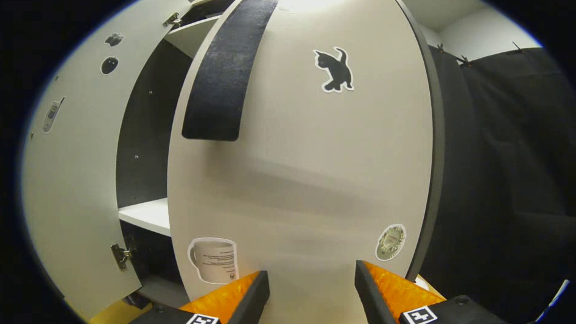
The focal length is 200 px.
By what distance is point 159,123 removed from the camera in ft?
1.237

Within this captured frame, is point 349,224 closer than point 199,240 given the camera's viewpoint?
No

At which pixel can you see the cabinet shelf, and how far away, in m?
[144,215], 0.249 m

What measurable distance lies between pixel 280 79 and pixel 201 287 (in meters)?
0.203

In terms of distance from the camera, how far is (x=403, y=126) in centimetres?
16.3

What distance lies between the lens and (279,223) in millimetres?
138

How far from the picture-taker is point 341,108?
0.490 feet

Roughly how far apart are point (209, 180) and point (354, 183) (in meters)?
0.112

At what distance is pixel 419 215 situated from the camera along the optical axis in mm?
168

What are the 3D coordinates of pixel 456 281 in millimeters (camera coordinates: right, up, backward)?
(880, -672, -531)

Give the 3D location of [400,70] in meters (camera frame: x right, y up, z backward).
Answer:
(0.116, 0.119, -0.165)

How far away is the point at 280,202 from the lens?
0.139m

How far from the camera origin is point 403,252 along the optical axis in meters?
0.165

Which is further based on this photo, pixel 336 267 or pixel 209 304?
pixel 336 267

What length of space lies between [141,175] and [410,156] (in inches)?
18.13

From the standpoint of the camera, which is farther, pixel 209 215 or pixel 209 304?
pixel 209 215

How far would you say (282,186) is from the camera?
139 mm

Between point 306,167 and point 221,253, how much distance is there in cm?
9.9
